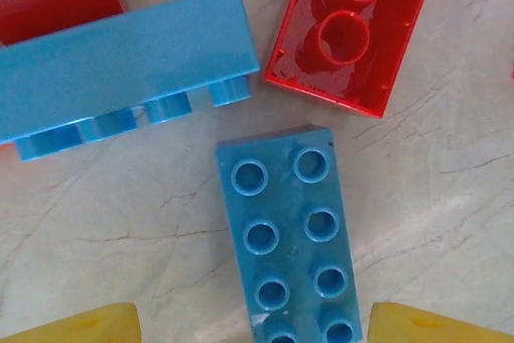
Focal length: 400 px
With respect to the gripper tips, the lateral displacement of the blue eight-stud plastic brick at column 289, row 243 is 10 millimeters to the right.
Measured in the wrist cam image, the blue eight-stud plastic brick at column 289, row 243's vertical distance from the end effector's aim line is 9 millimeters up.
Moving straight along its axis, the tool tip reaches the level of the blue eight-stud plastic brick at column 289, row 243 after 19 millimeters.
